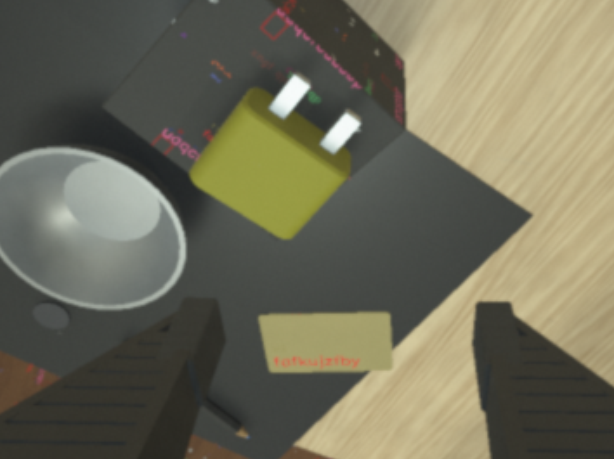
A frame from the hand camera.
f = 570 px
Input: Tell which is farther away: the bowl located at 85,226 or the charger located at 274,160. Use a full sentence.
Output: Between the bowl located at 85,226 and the charger located at 274,160, the object deeper in the scene is the bowl.
Input: what depth is the box located at 261,47 at
(in centimeters) Use a full sentence.
Output: The z-distance from the camera to the box located at 261,47 is 20.0 cm.
Input: what depth is the coin located at 51,314 at
(in centimeters) Use a full sentence.
Output: The distance from the camera to the coin located at 51,314 is 40.9 cm.
Input: What is the direct line distance between the card located at 326,342 and the bowl located at 85,226? (in centimeters) Use a full sentence.
Output: The Euclidean distance from the card located at 326,342 to the bowl located at 85,226 measures 16.7 cm.
Input: How far from the camera would you say the spot at 51,109 is? (in centimeters) Use a full sentence.
Output: The camera depth at the spot at 51,109 is 32.1 cm.
Input: Is the spot at 205,58 nearer the camera than the spot at 9,227, or is it the reverse? Use a full sentence.
Output: In the comparison between the spot at 205,58 and the spot at 9,227, the closer to the camera is the spot at 205,58.
Input: Now determine: the spot at 210,58 or the card located at 326,342, which is farther from the camera? Use a full sentence.
Output: Comparing how far the spot at 210,58 and the card located at 326,342 are from the camera, the farther is the card located at 326,342.
Input: How far back is the spot at 607,361 relative to the spot at 489,7, as seen by the camera? (in centimeters) Use a full sentence.
Output: The offset in depth of the spot at 607,361 relative to the spot at 489,7 is 12.4 cm.
